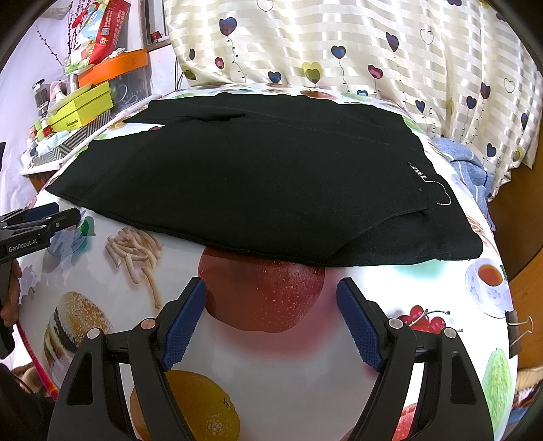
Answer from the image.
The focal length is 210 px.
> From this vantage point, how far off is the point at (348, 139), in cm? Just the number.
22.7
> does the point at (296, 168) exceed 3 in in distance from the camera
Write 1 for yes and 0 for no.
1
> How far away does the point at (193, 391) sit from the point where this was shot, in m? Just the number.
0.079
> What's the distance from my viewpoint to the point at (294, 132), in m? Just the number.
0.235
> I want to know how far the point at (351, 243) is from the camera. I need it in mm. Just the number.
132
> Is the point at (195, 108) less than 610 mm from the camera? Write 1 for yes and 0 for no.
1
